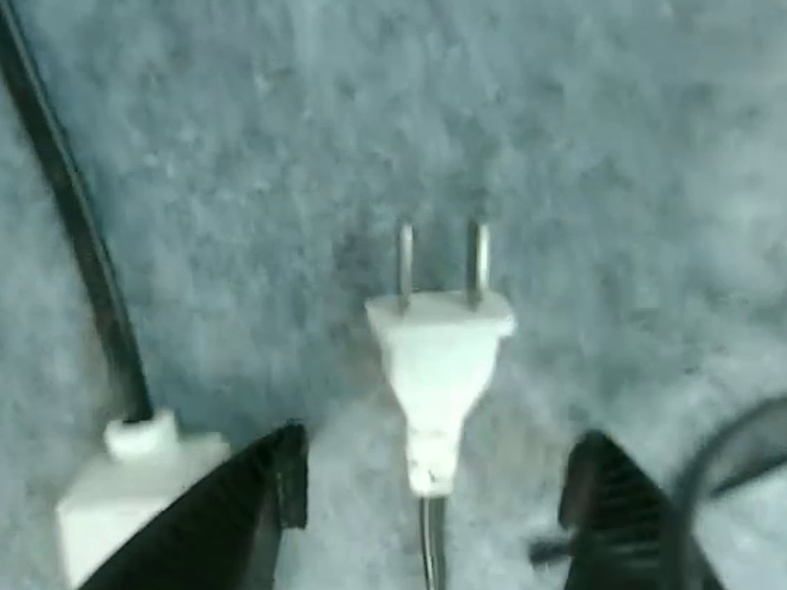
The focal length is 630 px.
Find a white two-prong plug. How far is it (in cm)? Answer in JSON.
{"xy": [437, 336], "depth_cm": 10.6}
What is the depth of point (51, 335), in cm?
11.0
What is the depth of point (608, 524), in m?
0.093
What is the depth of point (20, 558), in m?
0.127
